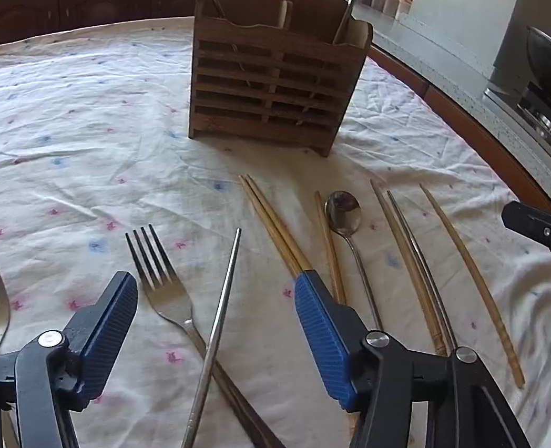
Q1. Who's closer to the camera, the spot at pixel (107,201) or the spot at pixel (341,26)?
A1. spot at pixel (107,201)

Q2. Who's closer to the camera, the spot at pixel (196,368) or the spot at pixel (424,93)?
A2. spot at pixel (196,368)

Q3. Who's closer to the camera, the spot at pixel (354,84) or the spot at pixel (17,380)?
A3. spot at pixel (17,380)

Q4. I want to know how far the spot at pixel (235,389) is from the camera. I need it in cm. Leave out the unit.
A4. 16.1

Q5. The spot at pixel (235,389) from the spot at pixel (341,26), distance? I need it in cm. Leave out the unit.
A5. 30.5

